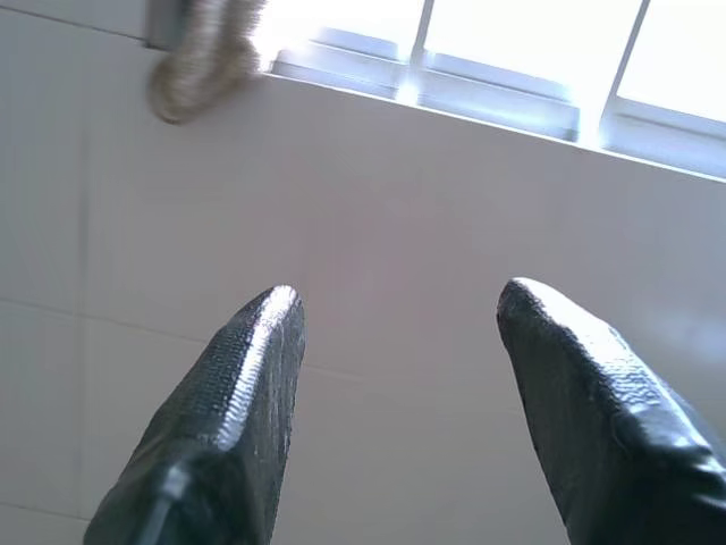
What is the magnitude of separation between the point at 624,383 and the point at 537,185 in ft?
1.087

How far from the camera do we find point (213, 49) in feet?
1.024

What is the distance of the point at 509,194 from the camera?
36.9 cm

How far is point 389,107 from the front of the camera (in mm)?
350

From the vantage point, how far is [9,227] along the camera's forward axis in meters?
0.384

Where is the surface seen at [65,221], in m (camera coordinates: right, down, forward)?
(-0.250, -0.036, 0.382)

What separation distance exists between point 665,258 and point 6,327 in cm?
57.8

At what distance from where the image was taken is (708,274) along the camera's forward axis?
1.266ft

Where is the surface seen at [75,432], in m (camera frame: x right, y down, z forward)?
(-0.279, 0.161, 0.442)

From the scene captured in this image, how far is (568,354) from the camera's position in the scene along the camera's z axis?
7.0 centimetres

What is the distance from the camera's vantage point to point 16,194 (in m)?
0.376

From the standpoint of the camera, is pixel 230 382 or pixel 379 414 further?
pixel 379 414

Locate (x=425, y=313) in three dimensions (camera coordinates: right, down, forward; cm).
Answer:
(5.3, 4.2, 39.7)

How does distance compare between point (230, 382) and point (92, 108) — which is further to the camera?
point (92, 108)

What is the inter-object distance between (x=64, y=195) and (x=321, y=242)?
0.214 meters

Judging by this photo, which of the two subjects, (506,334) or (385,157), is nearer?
(506,334)

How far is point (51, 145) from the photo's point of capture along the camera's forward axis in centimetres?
36.4

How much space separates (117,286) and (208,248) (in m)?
0.091

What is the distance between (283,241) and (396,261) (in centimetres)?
9.6

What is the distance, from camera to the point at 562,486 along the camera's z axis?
72 millimetres

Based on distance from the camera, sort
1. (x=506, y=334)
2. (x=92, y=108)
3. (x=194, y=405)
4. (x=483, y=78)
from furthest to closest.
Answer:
(x=483, y=78) > (x=92, y=108) > (x=506, y=334) > (x=194, y=405)

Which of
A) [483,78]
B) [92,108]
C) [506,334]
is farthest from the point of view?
[483,78]

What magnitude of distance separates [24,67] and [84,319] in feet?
0.678
